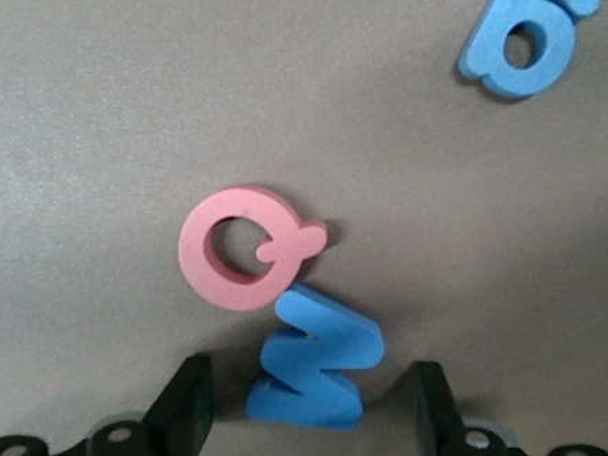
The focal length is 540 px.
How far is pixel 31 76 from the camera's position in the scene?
0.471ft

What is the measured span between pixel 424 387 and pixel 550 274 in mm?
46

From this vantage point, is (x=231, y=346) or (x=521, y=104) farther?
(x=231, y=346)

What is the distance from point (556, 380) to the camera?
0.148m

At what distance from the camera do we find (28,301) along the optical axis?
157 mm

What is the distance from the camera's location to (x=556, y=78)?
0.124 metres

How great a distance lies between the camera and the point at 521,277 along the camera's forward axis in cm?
14.3

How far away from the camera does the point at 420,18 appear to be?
13.1 cm

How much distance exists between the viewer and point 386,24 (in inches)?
5.21

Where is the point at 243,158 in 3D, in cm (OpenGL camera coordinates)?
(-1.6, 1.9, -14.3)

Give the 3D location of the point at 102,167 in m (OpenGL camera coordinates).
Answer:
(-0.054, 0.016, -0.147)

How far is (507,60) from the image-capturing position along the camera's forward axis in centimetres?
13.1

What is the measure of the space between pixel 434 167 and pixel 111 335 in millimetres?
101

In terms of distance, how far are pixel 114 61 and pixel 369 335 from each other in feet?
0.321

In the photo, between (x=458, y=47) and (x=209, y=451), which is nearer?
(x=458, y=47)

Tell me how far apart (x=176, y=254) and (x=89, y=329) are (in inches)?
1.33

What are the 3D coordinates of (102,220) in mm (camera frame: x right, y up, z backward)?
(-54, 2, -150)

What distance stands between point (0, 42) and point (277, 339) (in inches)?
4.19

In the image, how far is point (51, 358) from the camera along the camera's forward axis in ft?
0.525

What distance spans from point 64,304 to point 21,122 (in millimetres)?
51
